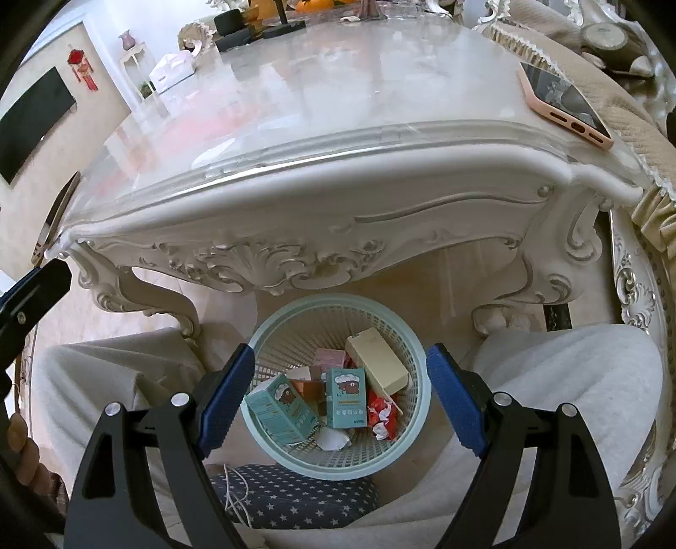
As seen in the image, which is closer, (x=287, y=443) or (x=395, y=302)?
(x=287, y=443)

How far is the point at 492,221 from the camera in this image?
8.54 inches

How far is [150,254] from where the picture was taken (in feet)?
0.852

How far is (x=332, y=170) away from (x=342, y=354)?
378 millimetres

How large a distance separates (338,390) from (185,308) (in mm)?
426

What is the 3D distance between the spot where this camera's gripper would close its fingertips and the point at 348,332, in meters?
0.302

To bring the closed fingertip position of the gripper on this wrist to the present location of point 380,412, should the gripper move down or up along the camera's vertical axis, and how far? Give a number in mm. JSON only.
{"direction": "down", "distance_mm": 142}

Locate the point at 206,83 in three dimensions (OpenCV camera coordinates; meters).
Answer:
(-0.189, -0.271, 0.248)

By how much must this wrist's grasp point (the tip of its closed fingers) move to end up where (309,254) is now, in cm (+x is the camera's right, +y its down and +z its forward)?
(-3.3, -5.9, 11.8)

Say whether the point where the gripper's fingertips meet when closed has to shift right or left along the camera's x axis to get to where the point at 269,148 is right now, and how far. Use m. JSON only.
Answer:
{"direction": "left", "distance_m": 0.040}

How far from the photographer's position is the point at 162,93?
322mm

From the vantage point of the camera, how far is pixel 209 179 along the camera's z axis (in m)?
0.128

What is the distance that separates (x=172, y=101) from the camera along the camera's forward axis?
24.7 centimetres

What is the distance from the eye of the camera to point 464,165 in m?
0.123

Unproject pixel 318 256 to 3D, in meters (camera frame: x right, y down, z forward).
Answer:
(-0.023, -0.020, 0.252)

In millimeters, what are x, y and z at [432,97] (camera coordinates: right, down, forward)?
(58, -116, 131)

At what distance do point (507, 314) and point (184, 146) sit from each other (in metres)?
0.577

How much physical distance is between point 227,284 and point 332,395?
0.653 feet

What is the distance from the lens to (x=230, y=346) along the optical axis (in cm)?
58.9

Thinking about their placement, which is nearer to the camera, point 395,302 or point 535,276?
point 535,276

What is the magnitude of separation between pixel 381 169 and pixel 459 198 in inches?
3.62

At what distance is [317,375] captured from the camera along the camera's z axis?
1.396ft

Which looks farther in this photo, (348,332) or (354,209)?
(348,332)

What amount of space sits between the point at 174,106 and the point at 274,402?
40.2 centimetres

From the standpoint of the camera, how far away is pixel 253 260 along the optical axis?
0.805ft

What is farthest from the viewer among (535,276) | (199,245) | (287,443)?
(287,443)

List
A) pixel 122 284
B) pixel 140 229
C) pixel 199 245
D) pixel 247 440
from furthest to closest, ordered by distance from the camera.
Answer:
pixel 247 440, pixel 122 284, pixel 199 245, pixel 140 229
